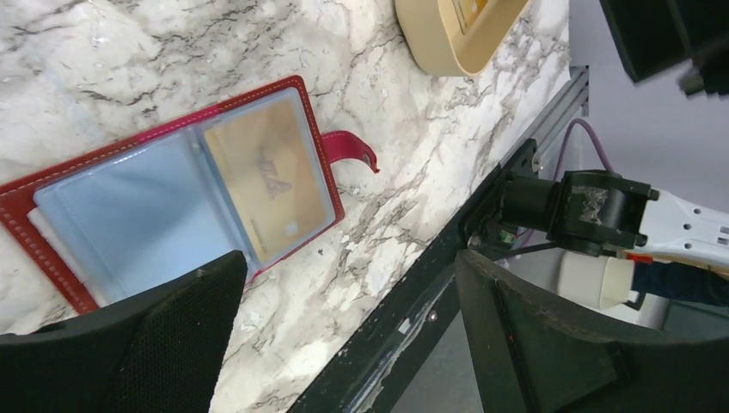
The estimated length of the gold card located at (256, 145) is 88 mm.
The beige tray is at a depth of 272 mm.
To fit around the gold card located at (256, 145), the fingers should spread 56 mm.
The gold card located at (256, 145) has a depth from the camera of 209 mm.
